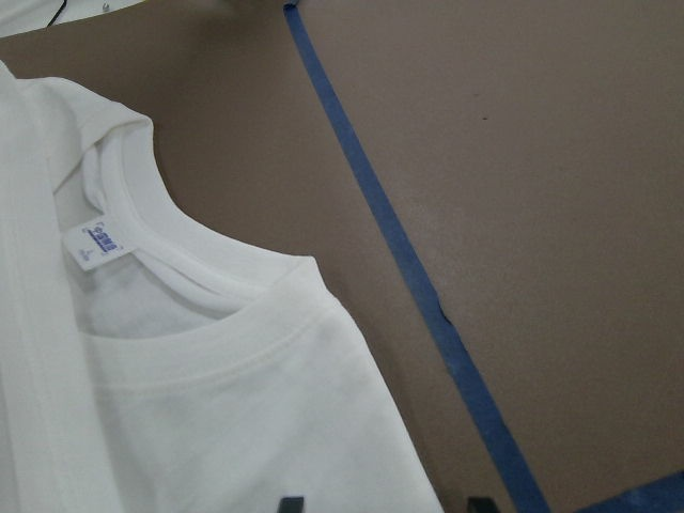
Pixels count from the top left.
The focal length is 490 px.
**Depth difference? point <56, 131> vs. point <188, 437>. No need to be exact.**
roughly 11 centimetres

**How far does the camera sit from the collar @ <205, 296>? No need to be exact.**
roughly 21 centimetres

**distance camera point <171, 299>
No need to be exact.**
roughly 21 centimetres

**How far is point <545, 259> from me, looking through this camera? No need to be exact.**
roughly 21 centimetres

